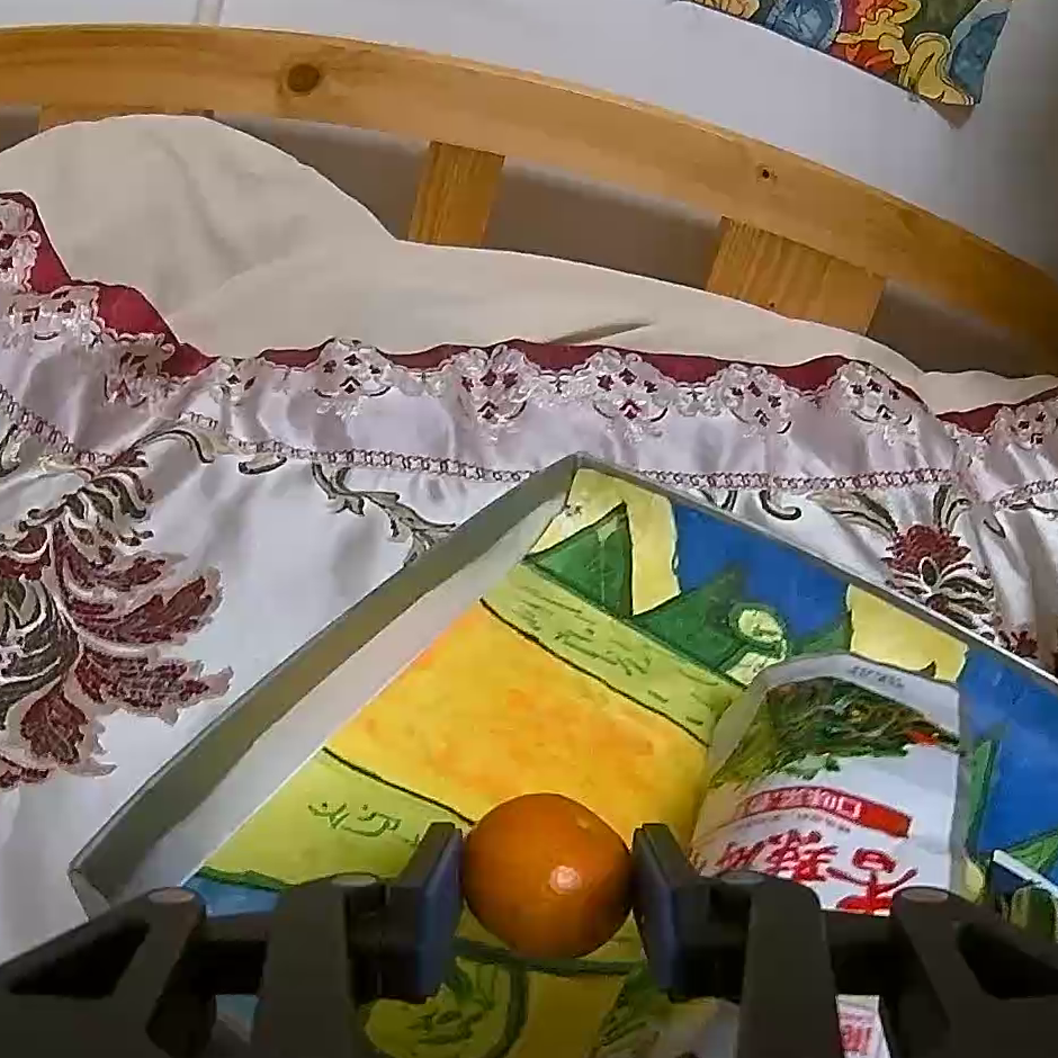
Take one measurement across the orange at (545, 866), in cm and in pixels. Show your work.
Actual span ≈ 2.9 cm
Edge pixels: (545, 794), (545, 958)
Span in the image = 958 − 794 = 164 px
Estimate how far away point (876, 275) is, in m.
0.490
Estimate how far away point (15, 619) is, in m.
0.237
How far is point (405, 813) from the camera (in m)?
0.224
